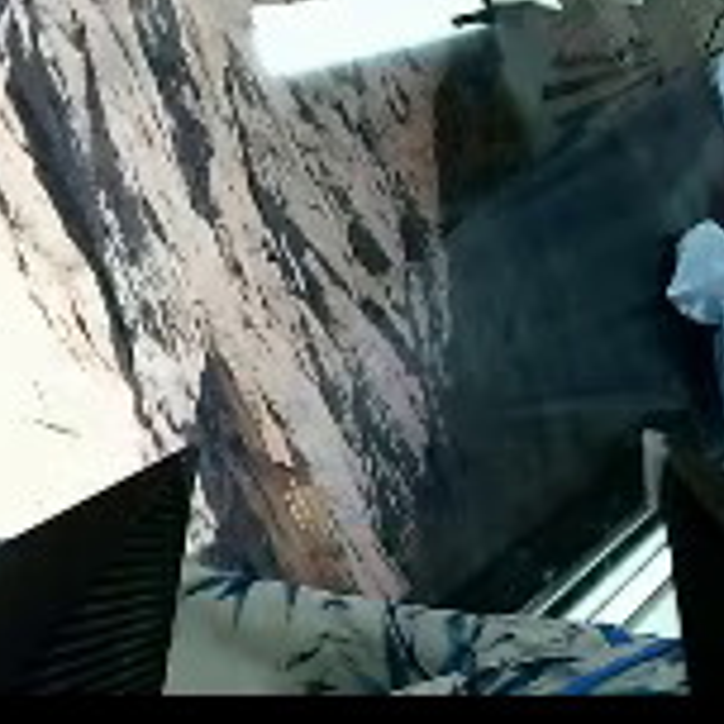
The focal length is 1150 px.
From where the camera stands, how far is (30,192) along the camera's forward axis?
0.599 meters

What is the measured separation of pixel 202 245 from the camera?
67.1cm

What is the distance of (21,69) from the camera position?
1.989 ft

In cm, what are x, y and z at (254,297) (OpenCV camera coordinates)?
(-6.5, -3.9, 69.1)

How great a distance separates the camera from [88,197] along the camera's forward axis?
62.3cm

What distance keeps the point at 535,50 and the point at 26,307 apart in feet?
1.749

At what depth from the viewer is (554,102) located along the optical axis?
952mm

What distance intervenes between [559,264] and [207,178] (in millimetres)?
345

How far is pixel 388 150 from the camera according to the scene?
79.8 cm

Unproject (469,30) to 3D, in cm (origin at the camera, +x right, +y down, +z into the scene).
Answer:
(8.4, -26.1, 88.8)

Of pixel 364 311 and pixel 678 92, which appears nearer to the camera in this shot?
pixel 364 311

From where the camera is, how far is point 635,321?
97.7 cm

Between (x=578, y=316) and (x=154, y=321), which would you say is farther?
(x=578, y=316)

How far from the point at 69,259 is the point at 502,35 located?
1.511ft

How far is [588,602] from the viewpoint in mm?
855

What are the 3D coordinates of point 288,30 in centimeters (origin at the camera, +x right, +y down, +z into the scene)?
(-4.9, -22.0, 75.1)

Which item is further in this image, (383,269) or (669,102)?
(669,102)

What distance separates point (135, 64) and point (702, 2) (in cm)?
73.8

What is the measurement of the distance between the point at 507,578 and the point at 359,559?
140mm

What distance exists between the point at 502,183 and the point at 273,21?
233mm

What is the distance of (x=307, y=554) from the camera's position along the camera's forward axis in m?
0.686
